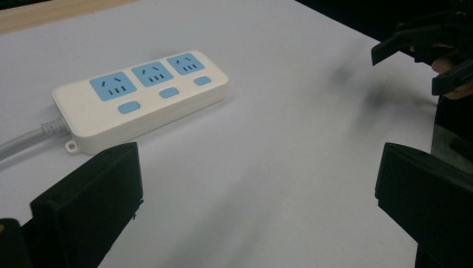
Camera-to-power strip @ column 141, row 97 range? Measure in mm.
Answer:
About 235 mm
